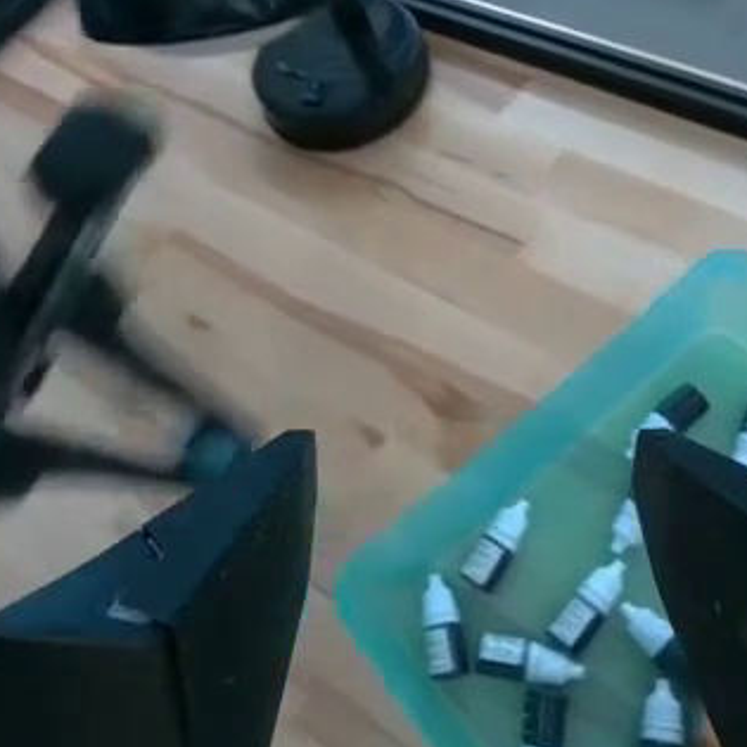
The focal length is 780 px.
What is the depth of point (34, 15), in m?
0.70
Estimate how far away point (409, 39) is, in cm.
54.4
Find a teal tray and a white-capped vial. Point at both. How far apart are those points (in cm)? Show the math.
Teal tray: at (736, 333), depth ≈ 41.7 cm
White-capped vial: at (494, 553), depth ≈ 38.6 cm
Difference across the image ≈ 17.4 cm
Depth difference = 41.7 − 38.6 = 3.1 cm
Straight-line distance = √(difference across the image² + depth difference²) = √(17.4² + 3.1²) = 17.7 cm
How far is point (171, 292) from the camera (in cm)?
51.7
